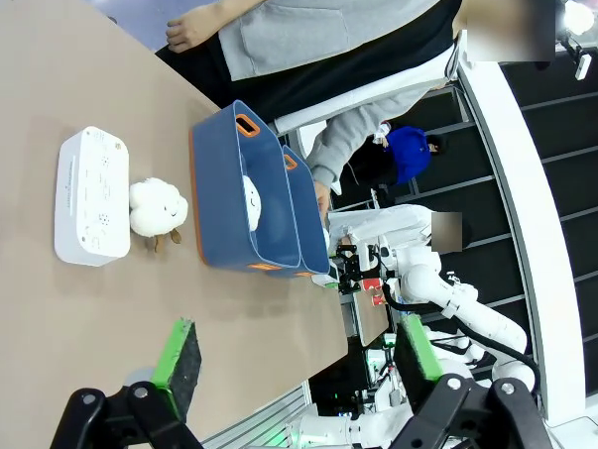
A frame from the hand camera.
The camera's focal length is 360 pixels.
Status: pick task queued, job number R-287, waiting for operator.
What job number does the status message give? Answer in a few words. R-287
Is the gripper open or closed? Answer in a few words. It is open
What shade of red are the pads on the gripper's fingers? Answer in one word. Green
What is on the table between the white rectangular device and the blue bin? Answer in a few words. A fluffy white plush toy
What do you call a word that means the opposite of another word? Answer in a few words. An antonym
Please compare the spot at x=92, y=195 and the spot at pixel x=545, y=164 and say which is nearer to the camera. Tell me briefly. The spot at x=92, y=195 is closer.
